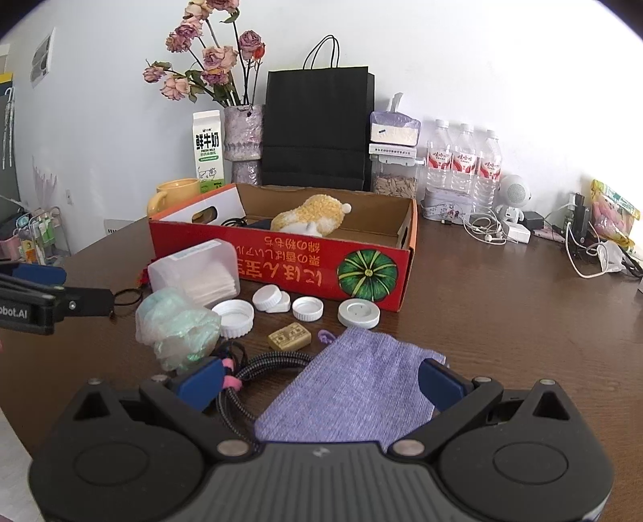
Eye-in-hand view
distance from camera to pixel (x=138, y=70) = 28.3 in
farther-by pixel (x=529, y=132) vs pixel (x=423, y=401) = 13.0 in
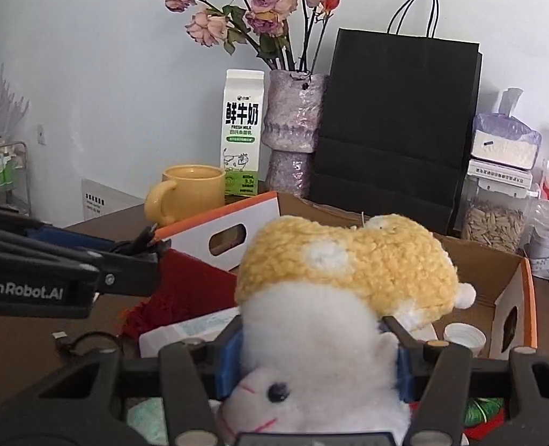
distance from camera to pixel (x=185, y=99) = 38.4 in
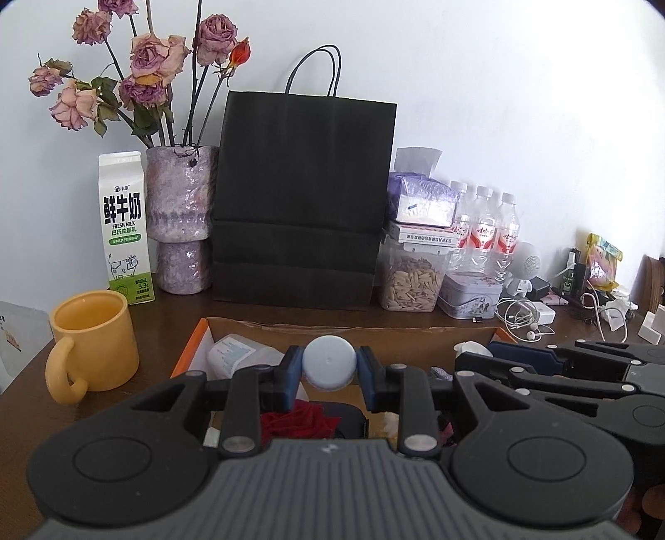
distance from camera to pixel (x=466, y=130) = 20.0 in
